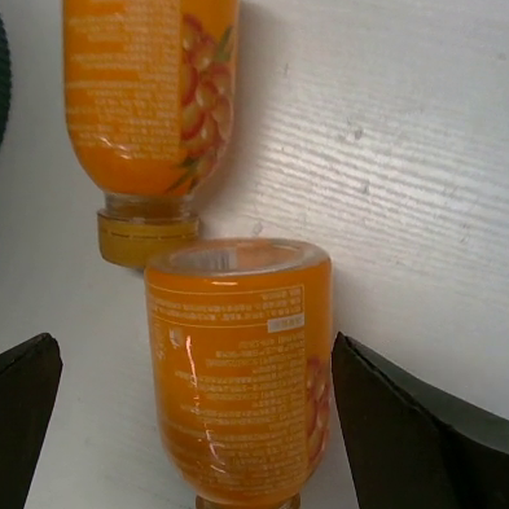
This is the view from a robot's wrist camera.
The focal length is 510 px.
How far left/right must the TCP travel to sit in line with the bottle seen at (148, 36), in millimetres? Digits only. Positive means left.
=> 16
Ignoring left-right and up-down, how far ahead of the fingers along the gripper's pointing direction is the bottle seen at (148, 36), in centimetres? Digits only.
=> 8.2
